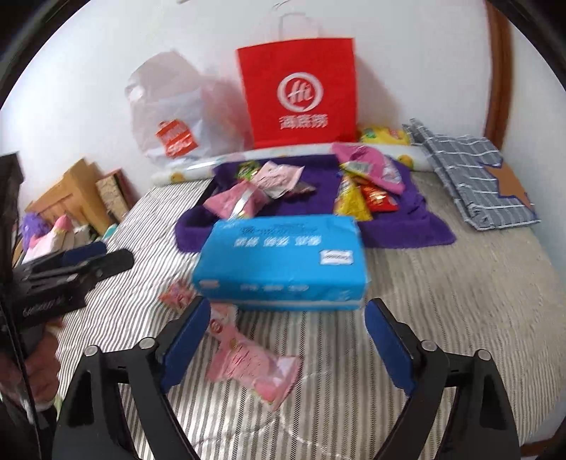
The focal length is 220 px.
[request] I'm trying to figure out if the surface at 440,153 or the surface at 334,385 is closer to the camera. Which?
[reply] surface at 334,385
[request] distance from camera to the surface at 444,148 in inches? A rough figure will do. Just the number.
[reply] 12
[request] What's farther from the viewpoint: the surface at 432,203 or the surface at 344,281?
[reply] surface at 432,203
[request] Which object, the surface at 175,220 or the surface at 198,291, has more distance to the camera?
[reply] surface at 175,220
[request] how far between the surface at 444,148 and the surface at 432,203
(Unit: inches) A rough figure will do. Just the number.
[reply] 5
